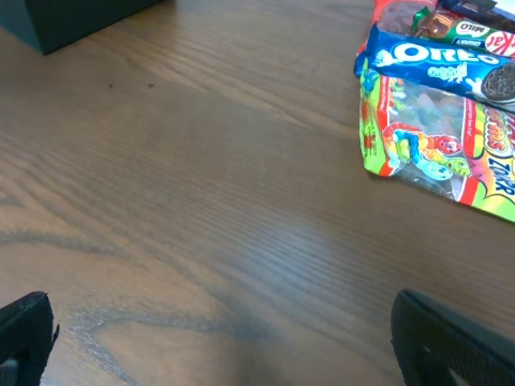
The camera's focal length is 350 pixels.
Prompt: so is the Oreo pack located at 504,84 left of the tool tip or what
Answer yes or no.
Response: no

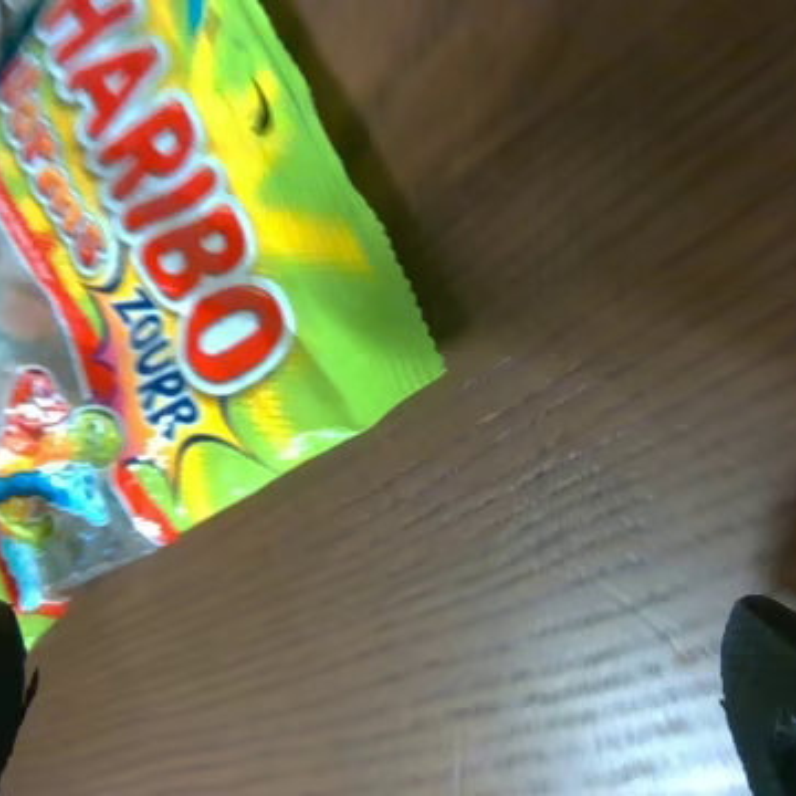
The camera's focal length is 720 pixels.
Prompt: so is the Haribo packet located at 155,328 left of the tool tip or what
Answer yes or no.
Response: yes

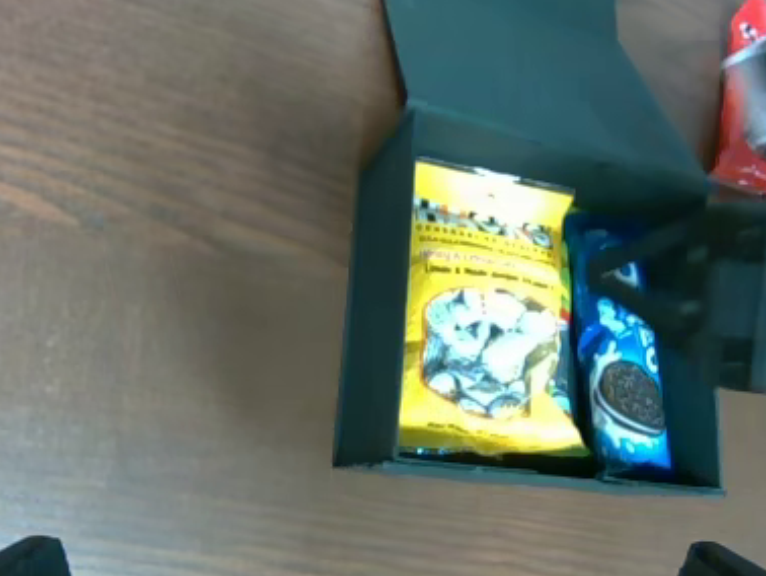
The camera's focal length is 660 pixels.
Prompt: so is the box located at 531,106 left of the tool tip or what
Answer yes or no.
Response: no

